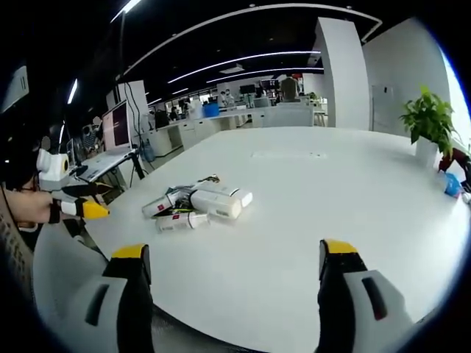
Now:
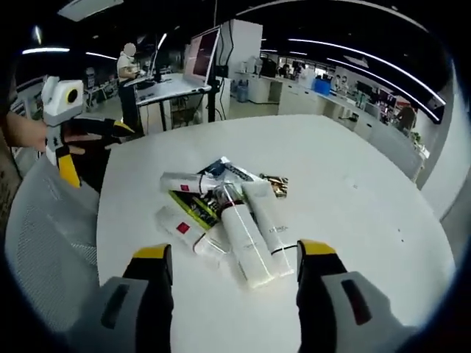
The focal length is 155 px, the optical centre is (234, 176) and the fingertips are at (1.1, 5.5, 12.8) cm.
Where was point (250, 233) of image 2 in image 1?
[211, 194]
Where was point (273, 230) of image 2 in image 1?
[222, 190]
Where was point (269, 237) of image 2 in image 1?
[223, 192]
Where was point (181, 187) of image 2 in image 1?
[158, 208]
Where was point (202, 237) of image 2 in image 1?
[189, 213]
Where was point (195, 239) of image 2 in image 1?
[186, 216]
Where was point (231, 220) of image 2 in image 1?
[198, 197]
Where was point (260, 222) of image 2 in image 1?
[214, 193]
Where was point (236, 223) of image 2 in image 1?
[201, 195]
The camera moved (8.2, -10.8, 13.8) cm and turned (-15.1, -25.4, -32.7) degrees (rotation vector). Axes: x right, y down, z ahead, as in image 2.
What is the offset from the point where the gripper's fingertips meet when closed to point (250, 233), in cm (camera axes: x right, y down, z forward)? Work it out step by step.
In image 1: (211, 194)
Lens distortion: small
Corrected for the turn = (211, 194) rotated by (15.1, 25.4, 32.7) degrees = (283, 159)
Shift in y = 159 - 233 = -74 px
Pixels from centre = 159 - 176 = -17 px
Depth = (focal length · move down - pixels from centre · move ahead) / shift = (155 · (-10.8) - (-17) · 13.8) / (-74) = (-1674 - (-234.6)) / (-74) = -1439.4 / (-74) = 19.5 cm
Right of the camera ≈ 2.1 cm
Down from the camera ≈ 7.6 cm
Offset = (right, down, depth) - fingertips = (2.1, 7.6, 19.5) - (1.1, 5.5, 12.8) = (1.0, 2.1, 6.7) cm
Between the fingers? no
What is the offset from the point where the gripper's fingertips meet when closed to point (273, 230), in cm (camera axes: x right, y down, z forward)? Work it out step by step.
In image 1: (222, 190)
Lens distortion: small
Corrected for the turn = (222, 190) rotated by (15.1, 25.4, 32.7) degrees = (296, 161)
Shift in y = 161 - 230 = -69 px
Pixels from centre = 161 - 176 = -15 px
Depth = (focal length · move down - pixels from centre · move ahead) / shift = (155 · (-10.8) - (-15) · 13.8) / (-69) = (-1674 - (-207)) / (-69) = -1467 / (-69) = 21.3 cm
Right of the camera ≈ 5.7 cm
Down from the camera ≈ 8.0 cm
Offset = (right, down, depth) - fingertips = (5.7, 8.0, 21.3) - (1.1, 5.5, 12.8) = (4.6, 2.5, 8.5) cm
Between the fingers? no
